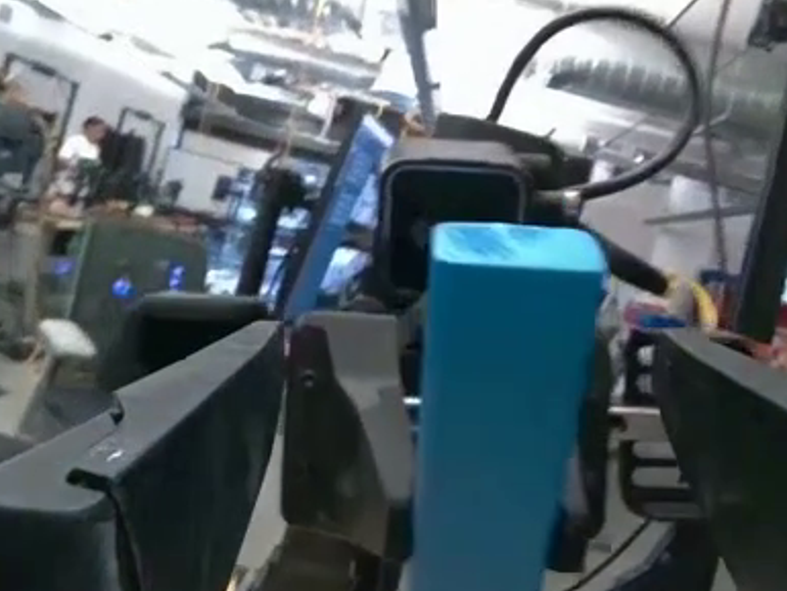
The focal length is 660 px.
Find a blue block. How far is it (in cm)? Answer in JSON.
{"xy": [518, 277], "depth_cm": 9.2}
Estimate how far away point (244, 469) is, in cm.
8.9
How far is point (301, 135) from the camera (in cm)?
473.3
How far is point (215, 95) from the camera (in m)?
4.739
